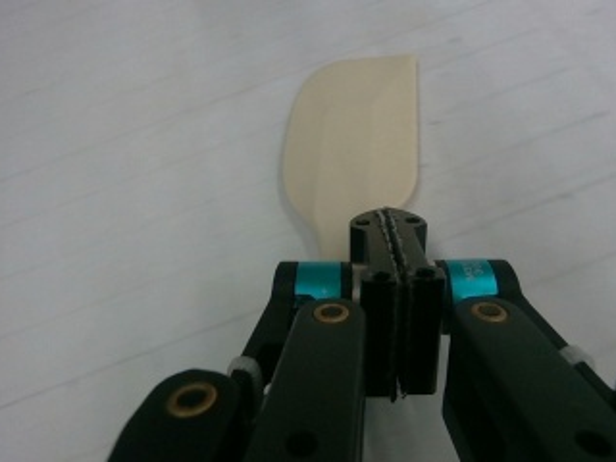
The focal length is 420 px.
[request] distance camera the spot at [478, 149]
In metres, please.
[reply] Roughly 0.119 m
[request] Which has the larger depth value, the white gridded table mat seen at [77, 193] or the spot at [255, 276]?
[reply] The white gridded table mat seen at [77, 193]
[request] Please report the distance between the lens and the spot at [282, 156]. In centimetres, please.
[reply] Roughly 13.3 cm
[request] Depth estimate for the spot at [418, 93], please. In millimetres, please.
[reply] Roughly 132 mm
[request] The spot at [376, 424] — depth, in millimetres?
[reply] Roughly 94 mm
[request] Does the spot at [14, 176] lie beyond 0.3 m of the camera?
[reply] No
